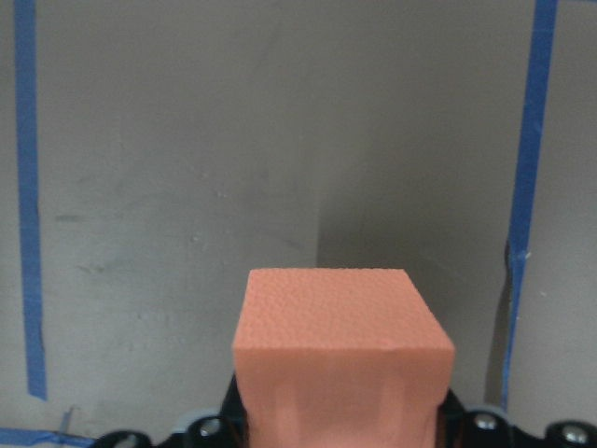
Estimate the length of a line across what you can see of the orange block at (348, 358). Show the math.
Actual size ~ 5.9 cm
Opposite edges: (234, 358), (452, 358)
Size in the image = 452 - 234 = 218 px
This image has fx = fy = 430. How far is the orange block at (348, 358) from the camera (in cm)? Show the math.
Depth = focal length * actual size / size in the image = 430 * 5.9 / 218 = 11.6 cm
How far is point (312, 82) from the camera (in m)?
0.198
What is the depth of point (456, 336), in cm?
21.4
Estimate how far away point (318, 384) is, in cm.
11.7
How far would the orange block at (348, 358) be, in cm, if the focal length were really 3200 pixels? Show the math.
Depth = focal length * actual size / size in the image = 3200 * 5.9 / 218 = 86.6 cm
